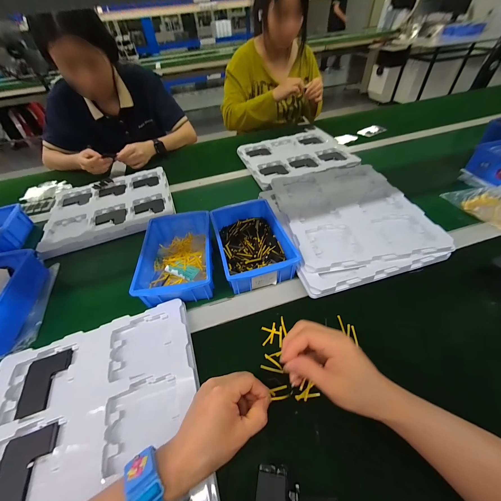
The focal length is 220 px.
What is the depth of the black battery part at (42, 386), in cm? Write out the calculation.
Edge pixels: (71, 348), (14, 419)
Real size: about 13.4 cm
Size in the image = sqrt((71 - 14)^2 + (419 - 348)^2) = 91 px
Distance = focal length * real size / size in the image = 220 * 13.4 / 91 = 32.4 cm
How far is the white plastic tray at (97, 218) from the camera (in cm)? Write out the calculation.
Edge pixels: (36, 247), (174, 207)
Real size: about 41.3 cm
Size in the image = sqrt((174 - 36)^2 + (247 - 207)^2) = 144 px
Distance = focal length * real size / size in the image = 220 * 41.3 / 144 = 63.1 cm
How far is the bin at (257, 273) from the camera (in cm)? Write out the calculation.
Edge pixels: (246, 201), (268, 285)
Real size: about 18.1 cm
Size in the image = sqrt((268 - 246)^2 + (285 - 201)^2) = 87 px
Distance = focal length * real size / size in the image = 220 * 18.1 / 87 = 45.8 cm
